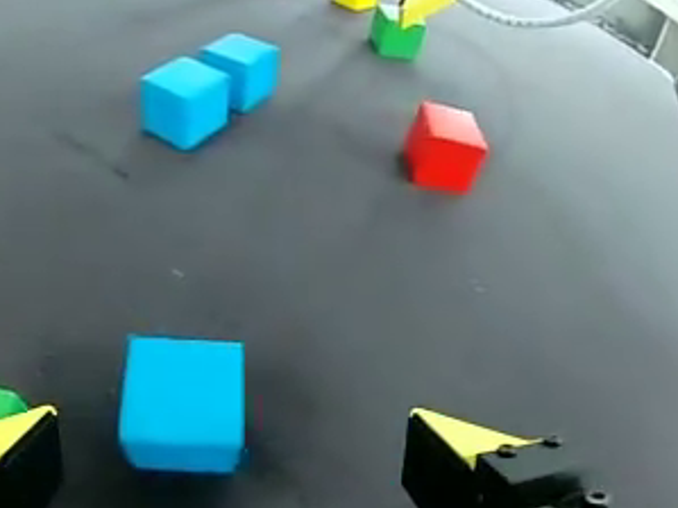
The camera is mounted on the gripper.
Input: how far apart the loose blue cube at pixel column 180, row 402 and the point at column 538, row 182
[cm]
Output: about 23.6 centimeters
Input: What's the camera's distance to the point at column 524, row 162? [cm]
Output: about 27.6 centimeters
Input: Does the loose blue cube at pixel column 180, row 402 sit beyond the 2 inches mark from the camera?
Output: yep
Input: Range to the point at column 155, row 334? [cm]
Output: about 15.1 centimeters
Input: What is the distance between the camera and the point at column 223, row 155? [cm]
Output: about 21.6 centimeters
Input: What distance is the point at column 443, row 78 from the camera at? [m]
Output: about 0.323 meters
